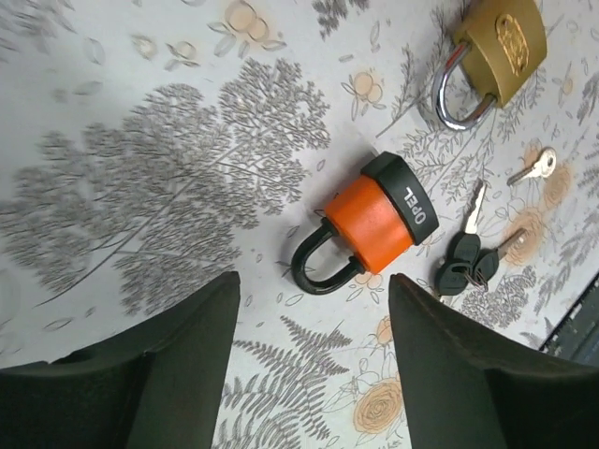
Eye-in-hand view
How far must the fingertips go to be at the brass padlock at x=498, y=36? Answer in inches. About 5.7 inches straight-line.
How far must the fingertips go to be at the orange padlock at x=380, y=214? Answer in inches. About 1.9 inches straight-line.
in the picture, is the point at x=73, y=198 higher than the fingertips Yes.
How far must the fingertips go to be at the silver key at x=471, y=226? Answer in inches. About 5.2 inches straight-line.
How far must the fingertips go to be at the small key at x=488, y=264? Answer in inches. About 5.9 inches straight-line.
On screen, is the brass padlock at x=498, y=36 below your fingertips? No.
